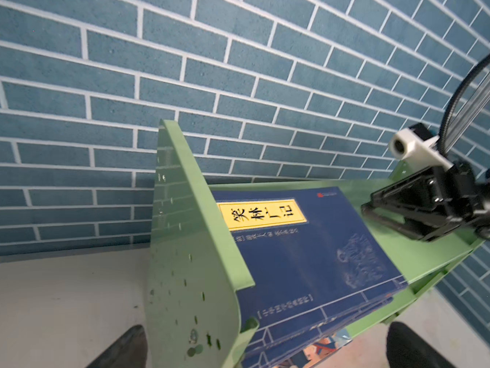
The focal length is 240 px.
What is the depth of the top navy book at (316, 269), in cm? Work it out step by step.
Real size ≈ 12.7 cm
Edges: (298, 189), (327, 317)
Size in pixels = √((327 - 298)² + (317 - 189)²) = 131 px
Distance from the camera = focal length × real size / size in pixels = 240 × 12.7 / 131 = 23.3 cm
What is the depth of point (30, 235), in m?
0.440
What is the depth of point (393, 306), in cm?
47.9
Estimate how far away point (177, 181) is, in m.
0.199
